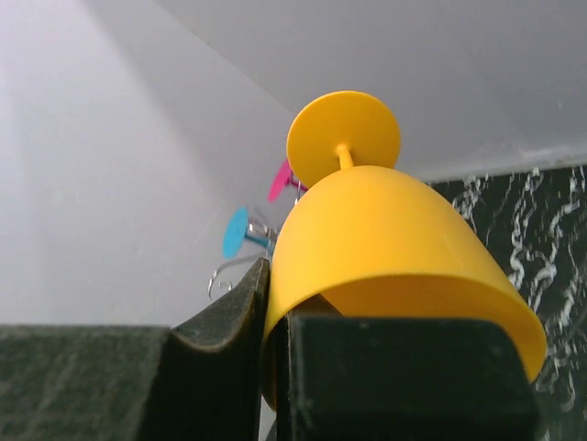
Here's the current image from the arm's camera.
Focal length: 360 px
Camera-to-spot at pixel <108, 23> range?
~0.644 m
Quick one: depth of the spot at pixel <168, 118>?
~0.696 m
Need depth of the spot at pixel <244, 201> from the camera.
~0.772 m
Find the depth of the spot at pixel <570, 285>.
~0.457 m
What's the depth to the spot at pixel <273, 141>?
~0.803 m
